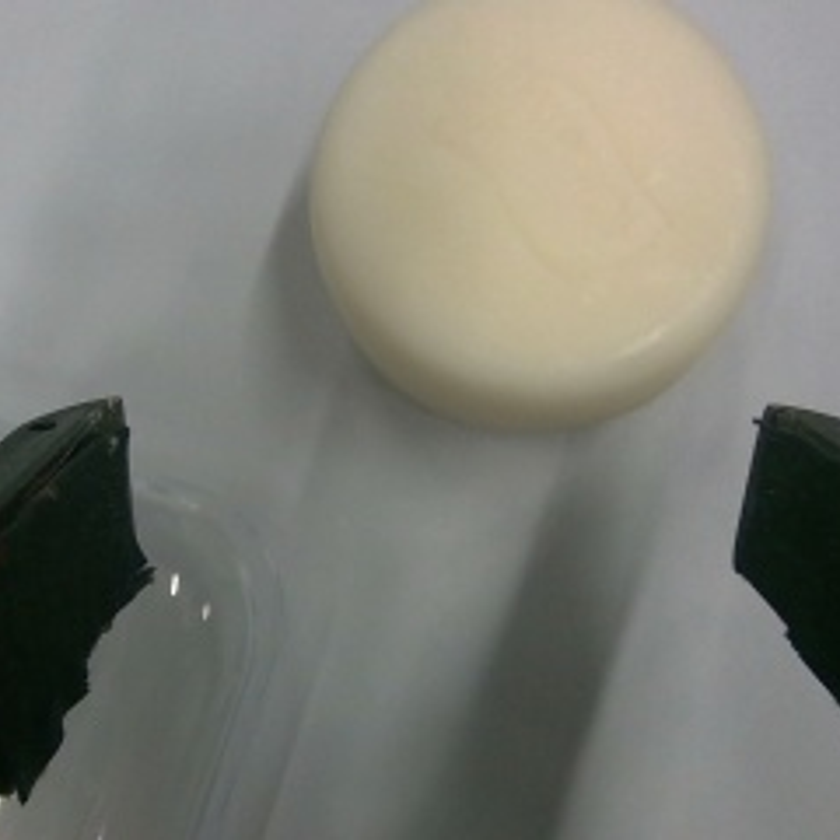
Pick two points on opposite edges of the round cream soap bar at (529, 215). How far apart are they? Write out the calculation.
Actual size ~ 6.2 cm
Edges: (313, 215), (768, 215)
Apparent size = 768 - 313 = 455 px
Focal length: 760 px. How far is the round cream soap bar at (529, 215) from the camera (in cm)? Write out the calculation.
Distance = focal length * actual size / apparent size = 760 * 6.2 / 455 = 10.4 cm
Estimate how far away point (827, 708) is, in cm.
12.8
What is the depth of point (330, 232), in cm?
10.7
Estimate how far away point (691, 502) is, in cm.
13.3
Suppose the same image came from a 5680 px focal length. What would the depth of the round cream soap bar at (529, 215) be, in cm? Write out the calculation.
Distance = focal length * actual size / apparent size = 5680 * 6.2 / 455 = 77.4 cm
